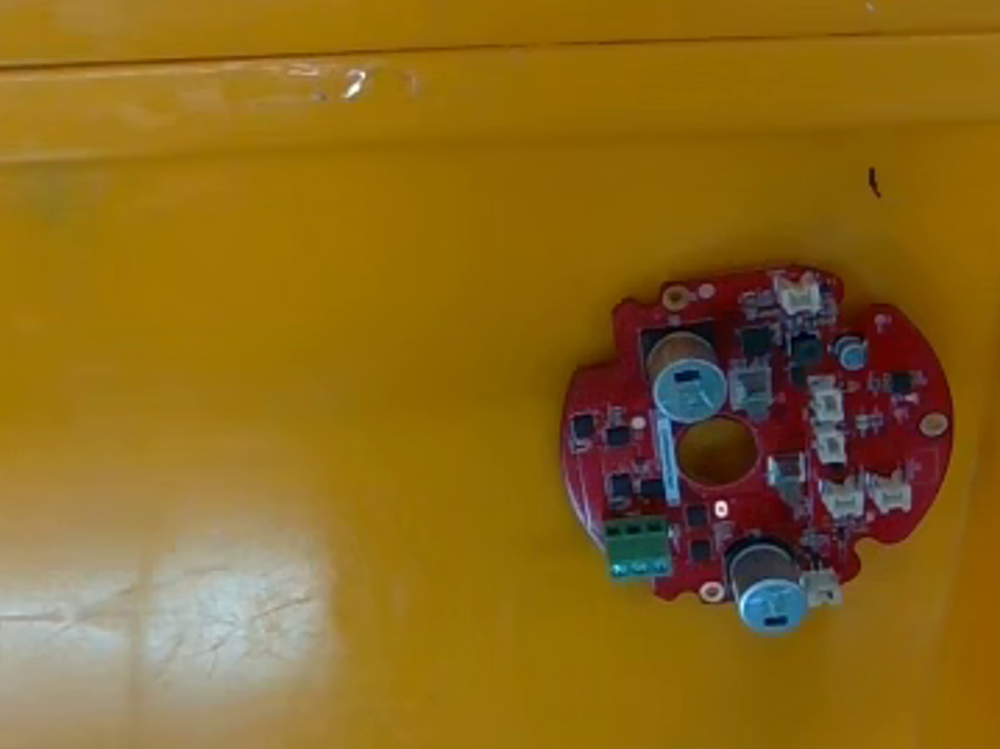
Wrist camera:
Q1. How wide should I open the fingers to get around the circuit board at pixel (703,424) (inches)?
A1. 3.6 in

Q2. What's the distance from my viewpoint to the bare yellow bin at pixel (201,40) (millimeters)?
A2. 169 mm

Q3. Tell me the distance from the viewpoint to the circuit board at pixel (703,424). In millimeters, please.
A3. 262 mm

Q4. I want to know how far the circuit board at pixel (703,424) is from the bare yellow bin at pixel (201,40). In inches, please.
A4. 6.2 in

